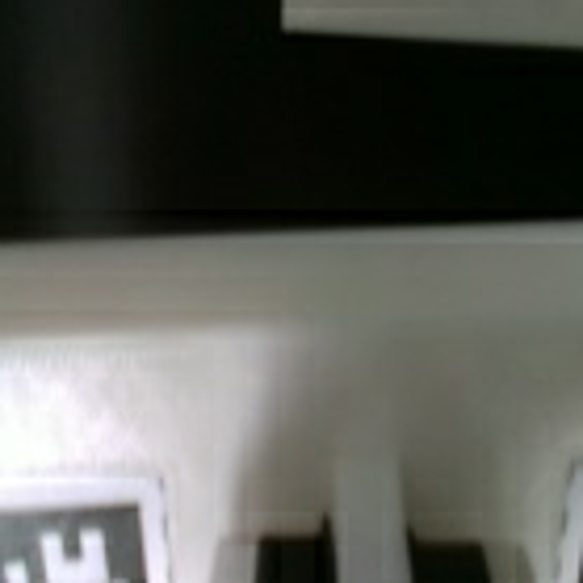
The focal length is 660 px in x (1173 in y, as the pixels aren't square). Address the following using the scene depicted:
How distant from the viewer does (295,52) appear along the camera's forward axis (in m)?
0.12

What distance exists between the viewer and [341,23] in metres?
0.10

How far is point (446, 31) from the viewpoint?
0.10 meters

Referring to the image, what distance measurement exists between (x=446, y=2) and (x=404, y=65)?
0.02 metres

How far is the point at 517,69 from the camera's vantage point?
0.382 feet

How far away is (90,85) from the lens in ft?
0.39

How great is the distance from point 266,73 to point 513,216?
0.05 m

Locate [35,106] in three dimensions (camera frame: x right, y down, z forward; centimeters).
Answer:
(-4.6, -1.9, 12.1)

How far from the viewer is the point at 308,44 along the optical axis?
0.12 m

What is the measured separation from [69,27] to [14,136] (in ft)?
0.05

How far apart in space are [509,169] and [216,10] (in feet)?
0.18

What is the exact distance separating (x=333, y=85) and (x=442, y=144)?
0.84 inches

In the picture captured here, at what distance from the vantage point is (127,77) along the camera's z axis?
4.70 inches

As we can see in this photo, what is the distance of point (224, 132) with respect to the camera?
121 mm

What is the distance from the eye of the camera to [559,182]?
12.2 centimetres

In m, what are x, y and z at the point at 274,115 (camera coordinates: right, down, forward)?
(-0.003, -0.018, 0.120)

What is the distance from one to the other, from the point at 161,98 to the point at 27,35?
0.02 meters

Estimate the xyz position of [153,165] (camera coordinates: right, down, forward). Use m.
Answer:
(-0.026, -0.013, 0.123)
